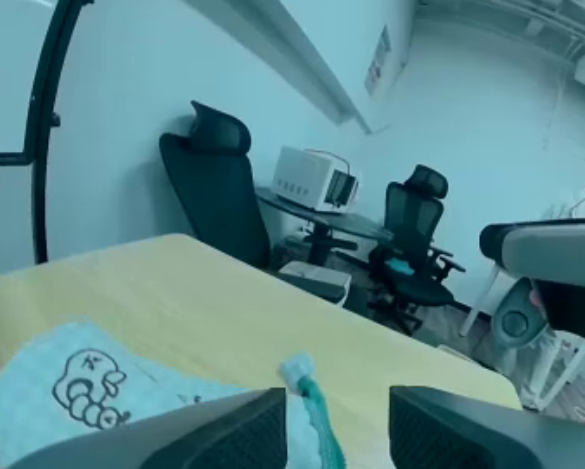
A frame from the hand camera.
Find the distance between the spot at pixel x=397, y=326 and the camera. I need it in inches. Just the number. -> 66.1
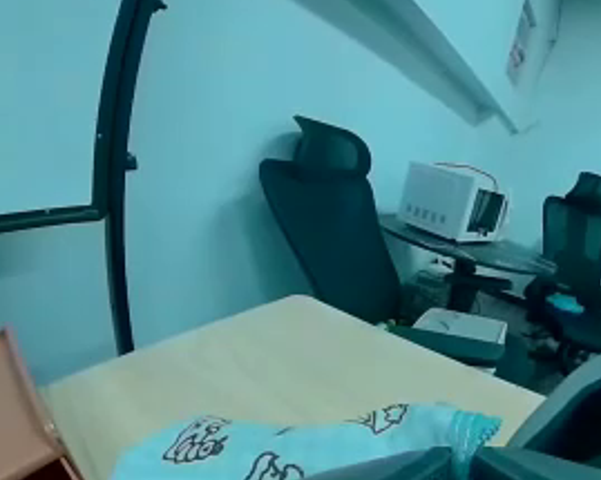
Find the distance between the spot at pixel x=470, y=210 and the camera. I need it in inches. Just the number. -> 41.5
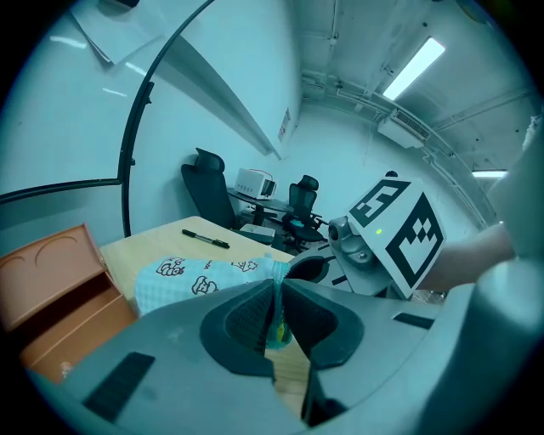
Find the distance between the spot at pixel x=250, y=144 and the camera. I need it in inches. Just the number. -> 58.4
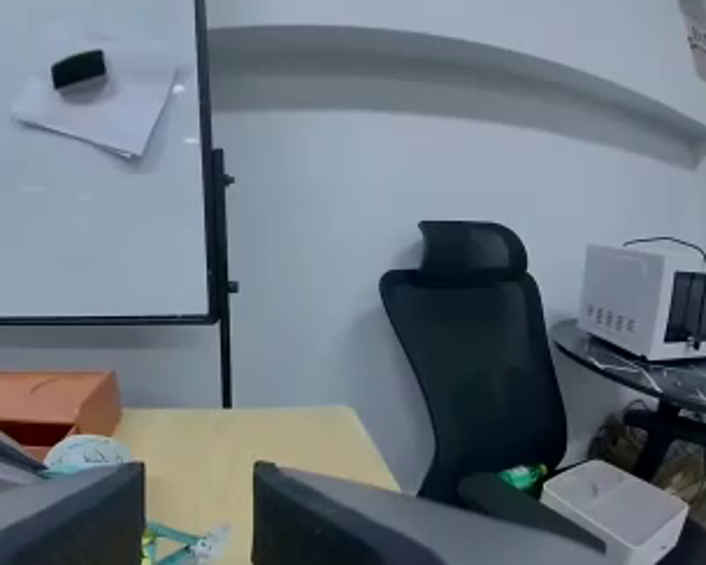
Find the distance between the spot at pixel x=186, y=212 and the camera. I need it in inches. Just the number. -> 22.4
